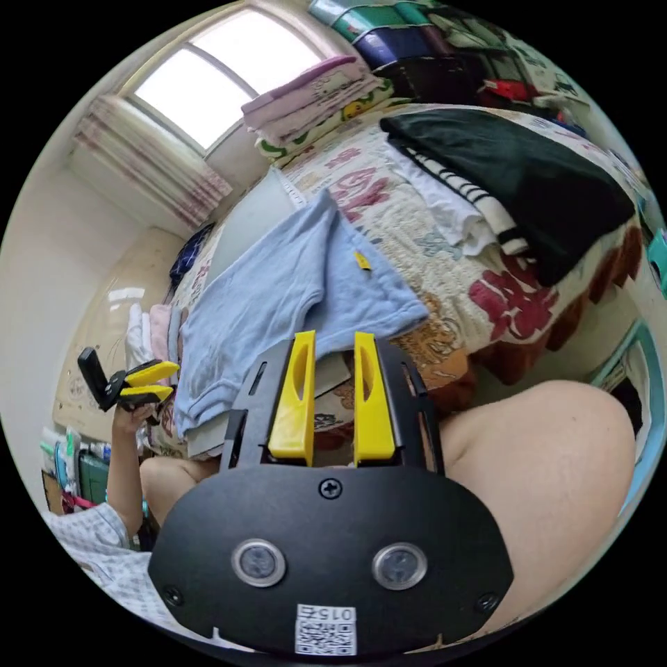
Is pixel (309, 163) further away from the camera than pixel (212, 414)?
yes
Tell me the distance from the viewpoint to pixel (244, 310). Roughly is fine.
Roughly 364 millimetres from the viewpoint.
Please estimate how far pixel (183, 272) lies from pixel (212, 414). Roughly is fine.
Best guess: 1747 millimetres.
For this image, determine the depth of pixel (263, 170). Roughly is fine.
Roughly 1559 millimetres.
